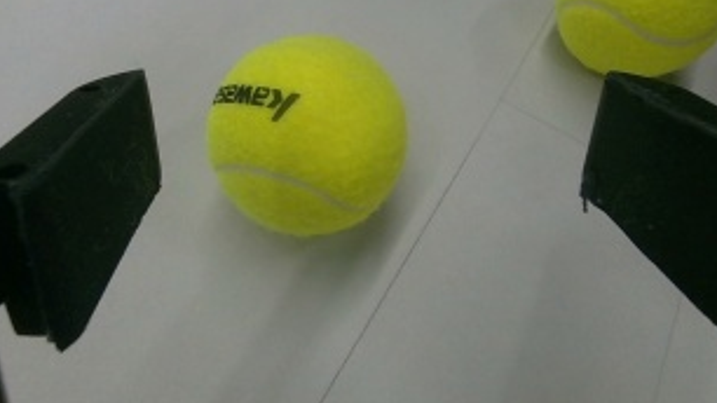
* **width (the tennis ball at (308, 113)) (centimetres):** 6
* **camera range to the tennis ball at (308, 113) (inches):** 6
